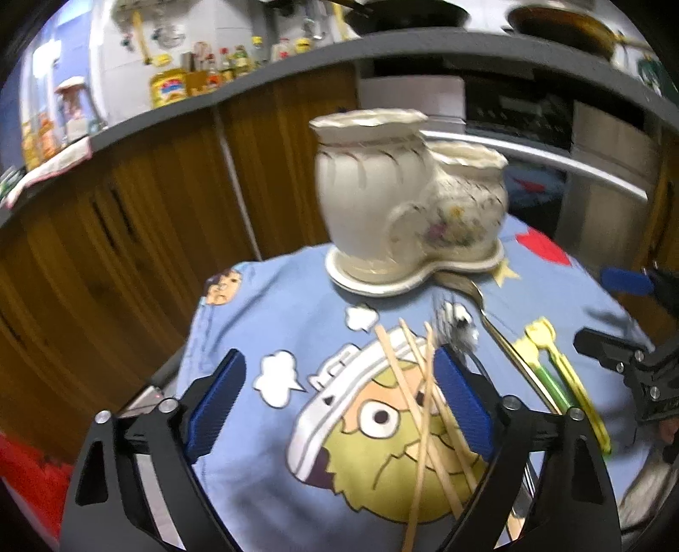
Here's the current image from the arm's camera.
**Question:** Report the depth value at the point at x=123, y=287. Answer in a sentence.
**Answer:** From the lens, the point at x=123, y=287 is about 53 cm away.

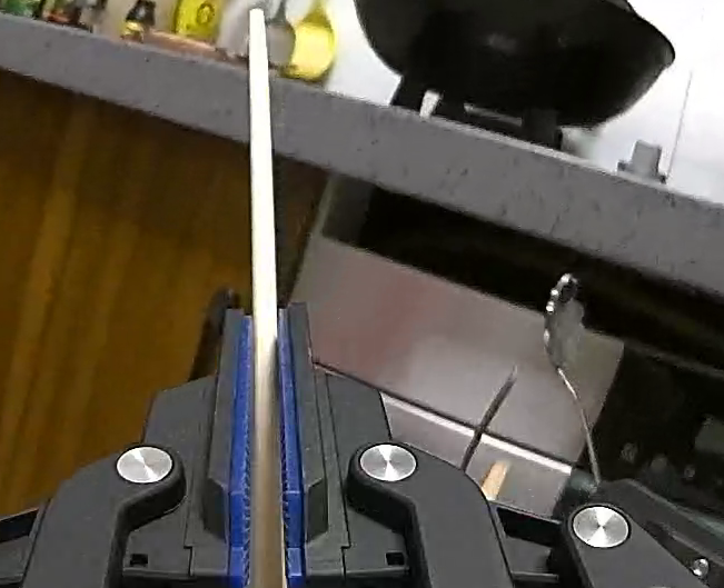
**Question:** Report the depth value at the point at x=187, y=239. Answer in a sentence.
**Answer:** From the lens, the point at x=187, y=239 is about 45 cm away.

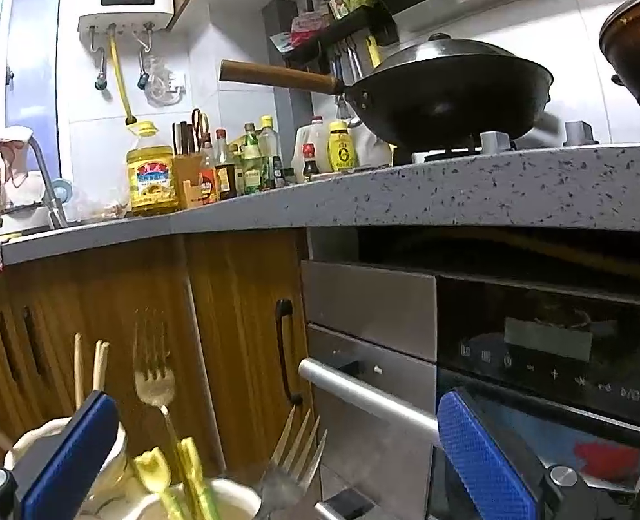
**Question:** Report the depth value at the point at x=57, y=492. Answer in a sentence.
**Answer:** From the lens, the point at x=57, y=492 is about 6 cm away.

